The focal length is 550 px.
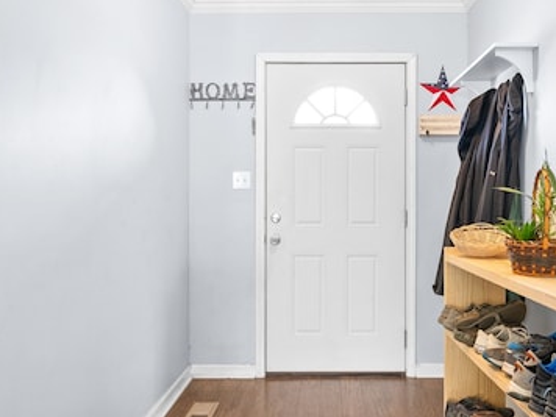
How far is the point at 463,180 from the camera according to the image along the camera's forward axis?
106 inches

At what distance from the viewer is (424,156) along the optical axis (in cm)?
332

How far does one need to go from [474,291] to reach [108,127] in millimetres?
1649

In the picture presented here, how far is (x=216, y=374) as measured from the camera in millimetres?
3478

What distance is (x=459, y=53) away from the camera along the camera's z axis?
331 centimetres

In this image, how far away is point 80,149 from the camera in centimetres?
197

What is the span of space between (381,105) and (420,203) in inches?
26.0

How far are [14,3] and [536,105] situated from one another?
191 cm

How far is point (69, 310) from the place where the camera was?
6.24 feet

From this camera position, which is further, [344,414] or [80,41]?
[344,414]

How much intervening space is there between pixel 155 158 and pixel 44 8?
1.15 m

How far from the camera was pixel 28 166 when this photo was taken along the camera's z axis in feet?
5.37

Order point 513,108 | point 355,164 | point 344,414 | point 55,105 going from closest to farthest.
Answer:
1. point 55,105
2. point 513,108
3. point 344,414
4. point 355,164

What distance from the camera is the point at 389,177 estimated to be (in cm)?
336

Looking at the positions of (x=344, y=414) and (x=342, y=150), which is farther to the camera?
(x=342, y=150)

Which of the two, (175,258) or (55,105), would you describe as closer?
(55,105)

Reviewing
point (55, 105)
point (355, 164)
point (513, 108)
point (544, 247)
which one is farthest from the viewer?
point (355, 164)

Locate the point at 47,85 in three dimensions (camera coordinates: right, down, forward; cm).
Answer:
(-70, -38, 176)

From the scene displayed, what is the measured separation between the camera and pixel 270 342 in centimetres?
346

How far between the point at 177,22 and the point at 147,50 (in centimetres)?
59

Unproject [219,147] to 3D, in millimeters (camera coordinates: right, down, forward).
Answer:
(-355, -381, 3465)

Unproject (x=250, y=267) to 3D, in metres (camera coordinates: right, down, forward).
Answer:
(-0.16, 0.37, 3.46)

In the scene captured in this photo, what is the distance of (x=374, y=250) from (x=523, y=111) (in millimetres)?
1374
